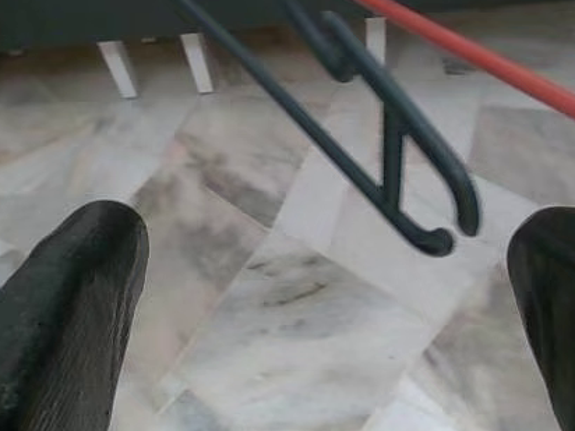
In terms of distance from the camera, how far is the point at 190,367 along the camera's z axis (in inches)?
31.47

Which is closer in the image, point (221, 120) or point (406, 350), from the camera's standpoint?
point (406, 350)

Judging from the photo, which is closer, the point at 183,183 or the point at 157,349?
the point at 157,349

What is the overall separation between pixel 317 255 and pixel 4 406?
33.15 inches

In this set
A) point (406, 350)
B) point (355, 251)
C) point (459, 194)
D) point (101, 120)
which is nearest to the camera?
point (459, 194)

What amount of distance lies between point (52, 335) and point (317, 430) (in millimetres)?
712

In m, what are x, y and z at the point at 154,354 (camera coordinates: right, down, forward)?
(-0.193, 0.205, 0.819)

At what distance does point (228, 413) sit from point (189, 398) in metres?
0.061

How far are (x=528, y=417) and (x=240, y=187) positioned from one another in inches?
22.77

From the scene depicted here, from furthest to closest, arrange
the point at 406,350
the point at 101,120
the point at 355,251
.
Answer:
the point at 101,120 > the point at 355,251 > the point at 406,350

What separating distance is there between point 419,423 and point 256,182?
49.4cm

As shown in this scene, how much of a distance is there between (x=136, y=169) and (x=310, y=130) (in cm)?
89.7

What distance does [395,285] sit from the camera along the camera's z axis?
0.843m

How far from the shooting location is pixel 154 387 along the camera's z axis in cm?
78.8

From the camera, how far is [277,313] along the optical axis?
0.838 metres

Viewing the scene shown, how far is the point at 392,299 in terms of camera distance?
82.8 cm

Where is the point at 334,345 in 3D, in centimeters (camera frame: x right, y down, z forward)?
(6.7, 18.5, 79.5)

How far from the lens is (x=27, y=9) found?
97.2cm

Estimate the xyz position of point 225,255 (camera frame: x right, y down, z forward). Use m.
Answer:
(-0.099, 0.067, 0.915)

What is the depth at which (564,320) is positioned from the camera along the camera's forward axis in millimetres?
82

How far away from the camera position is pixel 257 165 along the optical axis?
104.0 cm

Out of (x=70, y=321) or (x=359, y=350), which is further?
(x=359, y=350)

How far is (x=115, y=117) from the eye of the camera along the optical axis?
1180 millimetres
